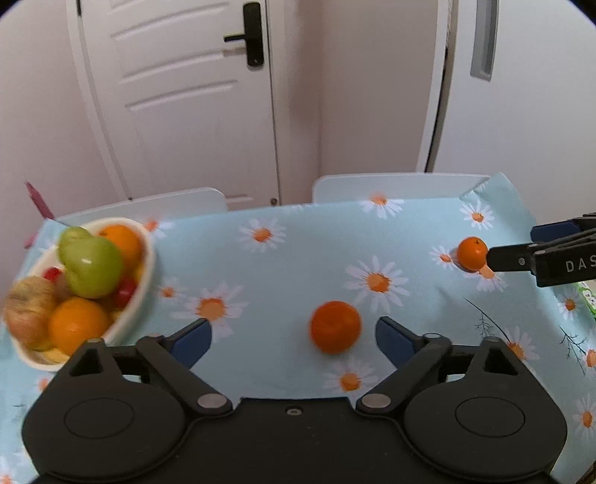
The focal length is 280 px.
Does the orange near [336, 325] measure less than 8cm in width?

yes

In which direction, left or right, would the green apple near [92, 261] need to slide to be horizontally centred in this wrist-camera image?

right

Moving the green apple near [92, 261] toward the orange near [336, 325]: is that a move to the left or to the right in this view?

right

